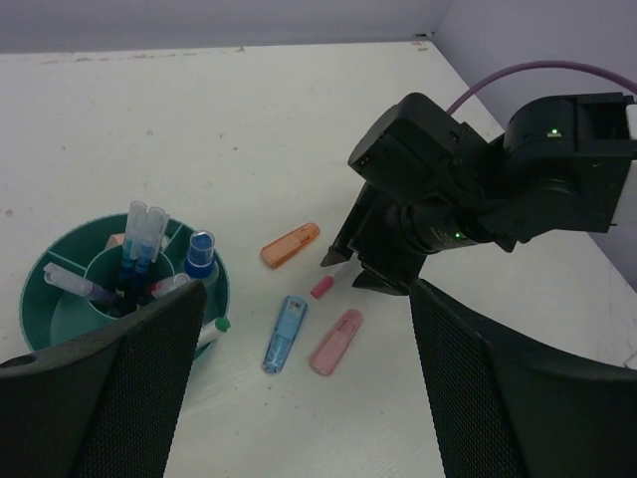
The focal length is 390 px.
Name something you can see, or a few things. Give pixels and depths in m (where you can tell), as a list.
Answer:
- green-tipped white pen (214, 330): 0.291 m
- teal organizer (75, 317): 0.319 m
- blue-capped clear bottle (199, 256)

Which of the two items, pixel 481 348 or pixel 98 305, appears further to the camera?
pixel 98 305

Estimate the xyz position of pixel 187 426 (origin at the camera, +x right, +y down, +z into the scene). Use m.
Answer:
(-0.125, 0.168, 0.350)

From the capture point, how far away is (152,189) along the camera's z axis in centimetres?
45.7

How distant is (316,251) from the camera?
48.4cm

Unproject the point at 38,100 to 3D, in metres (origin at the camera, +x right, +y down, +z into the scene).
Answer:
(-0.351, -0.174, 0.470)

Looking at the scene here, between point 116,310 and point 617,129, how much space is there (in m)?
0.35

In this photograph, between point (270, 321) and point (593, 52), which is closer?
point (270, 321)

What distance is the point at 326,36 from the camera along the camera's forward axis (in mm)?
744

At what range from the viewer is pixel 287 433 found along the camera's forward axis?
372mm

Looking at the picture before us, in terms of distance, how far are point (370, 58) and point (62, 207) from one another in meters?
0.58

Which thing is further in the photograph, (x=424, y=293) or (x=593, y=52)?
(x=593, y=52)

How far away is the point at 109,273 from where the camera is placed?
29.7 centimetres

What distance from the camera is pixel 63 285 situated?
9.61 inches

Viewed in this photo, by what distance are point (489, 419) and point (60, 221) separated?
0.46m

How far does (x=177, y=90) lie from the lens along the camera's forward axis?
54.7cm

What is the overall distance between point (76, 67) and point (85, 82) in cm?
2.9

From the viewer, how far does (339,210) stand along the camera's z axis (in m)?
0.53
